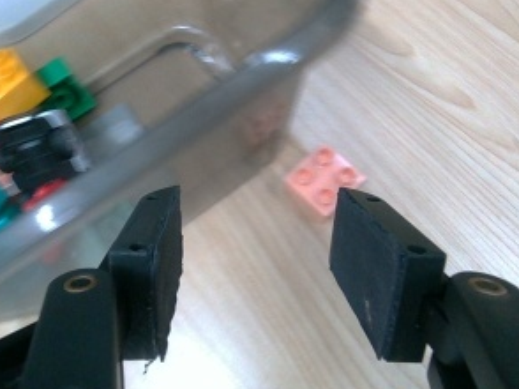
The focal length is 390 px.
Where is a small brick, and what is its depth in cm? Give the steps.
Position in the image: (323, 181)
Edge pixels: (304, 199), (344, 159)
Apparent size = √((344 - 304)² + (199 - 159)²) = 57 px
Physical size ≈ 3.2 cm
Distance from the camera = focal length · physical size / apparent size = 390 · 3.2 / 57 = 21.9 cm
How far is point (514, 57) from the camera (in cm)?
23.4
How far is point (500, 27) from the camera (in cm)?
24.0
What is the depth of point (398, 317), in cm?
7.5
